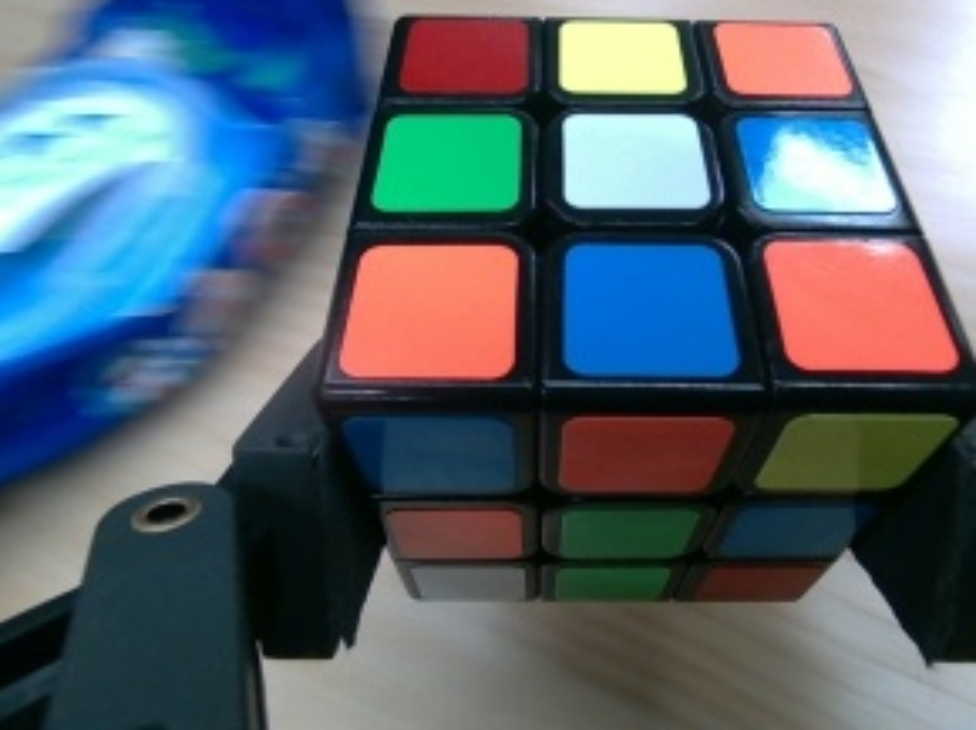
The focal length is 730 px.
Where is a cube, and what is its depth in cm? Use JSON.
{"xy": [644, 277], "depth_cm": 6.9}
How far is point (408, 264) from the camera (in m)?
0.070
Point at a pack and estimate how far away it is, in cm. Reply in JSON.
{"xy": [38, 260], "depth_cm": 17.3}
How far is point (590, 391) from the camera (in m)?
0.062
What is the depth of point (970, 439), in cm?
7.0
